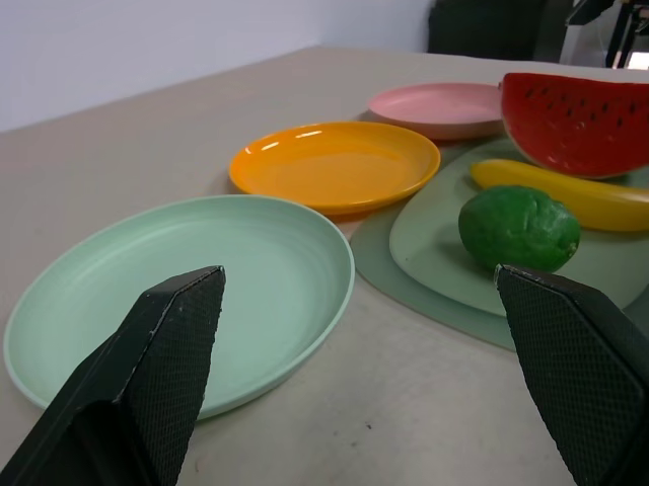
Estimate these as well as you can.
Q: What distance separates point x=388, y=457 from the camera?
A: 161 millimetres
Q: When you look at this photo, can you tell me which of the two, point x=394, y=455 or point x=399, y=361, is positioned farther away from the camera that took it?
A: point x=399, y=361
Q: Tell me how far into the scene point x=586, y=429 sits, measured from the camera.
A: 66 millimetres
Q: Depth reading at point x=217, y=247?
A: 285 millimetres
